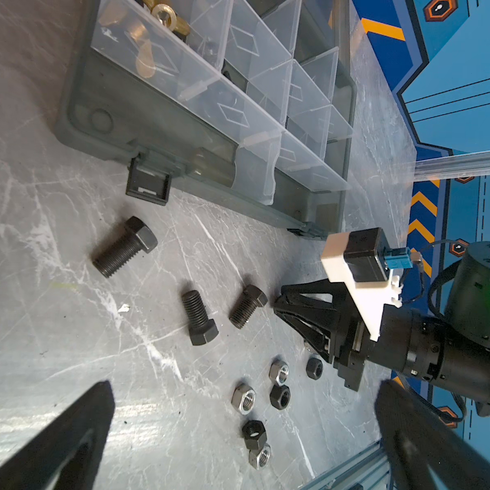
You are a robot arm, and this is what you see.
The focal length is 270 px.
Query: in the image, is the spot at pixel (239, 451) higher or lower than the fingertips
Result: The spot at pixel (239, 451) is lower in the image.
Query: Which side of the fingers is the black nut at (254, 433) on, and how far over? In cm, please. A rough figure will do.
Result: Maybe 1 cm right.
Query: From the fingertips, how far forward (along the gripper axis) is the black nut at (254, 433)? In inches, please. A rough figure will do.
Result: Approximately 5 in.
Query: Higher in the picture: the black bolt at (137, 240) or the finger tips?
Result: The black bolt at (137, 240) is higher in the picture.
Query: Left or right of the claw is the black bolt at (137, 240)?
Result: Easy: left.
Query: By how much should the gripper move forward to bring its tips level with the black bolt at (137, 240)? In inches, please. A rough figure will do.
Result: 4 in in the pointing direction.
